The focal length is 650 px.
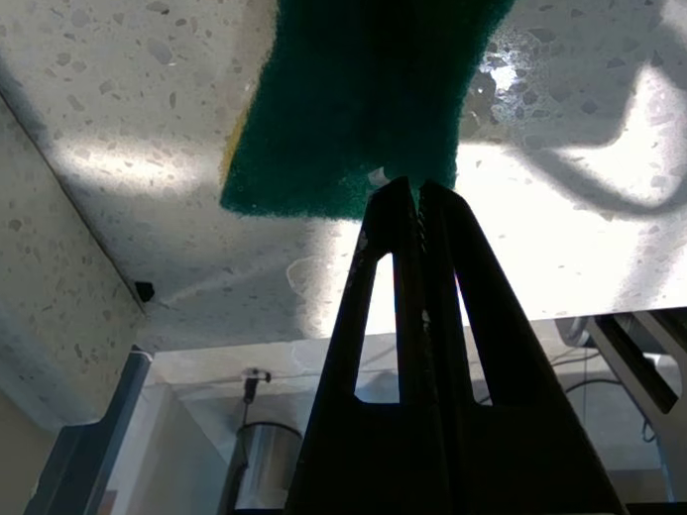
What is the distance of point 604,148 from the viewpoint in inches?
6.25

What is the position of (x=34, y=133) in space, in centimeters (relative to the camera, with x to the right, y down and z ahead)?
(-8.2, -3.3, 17.2)

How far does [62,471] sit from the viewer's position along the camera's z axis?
0.27 m

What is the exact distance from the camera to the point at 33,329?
16.8cm

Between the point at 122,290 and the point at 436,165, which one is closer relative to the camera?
the point at 436,165

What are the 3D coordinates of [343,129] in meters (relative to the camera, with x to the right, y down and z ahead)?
(0.000, -0.028, 0.142)

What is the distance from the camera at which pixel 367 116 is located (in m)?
0.14

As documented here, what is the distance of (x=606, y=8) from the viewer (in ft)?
0.44

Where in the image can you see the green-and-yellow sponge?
(380, 37)

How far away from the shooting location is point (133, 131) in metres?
0.17

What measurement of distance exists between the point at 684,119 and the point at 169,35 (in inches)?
4.88

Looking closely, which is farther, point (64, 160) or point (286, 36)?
point (64, 160)

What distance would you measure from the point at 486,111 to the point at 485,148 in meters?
0.01

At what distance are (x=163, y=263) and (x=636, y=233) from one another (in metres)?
0.14

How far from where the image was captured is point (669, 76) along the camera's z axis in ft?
0.47

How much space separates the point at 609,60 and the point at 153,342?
0.17 meters

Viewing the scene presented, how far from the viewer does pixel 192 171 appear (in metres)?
0.18
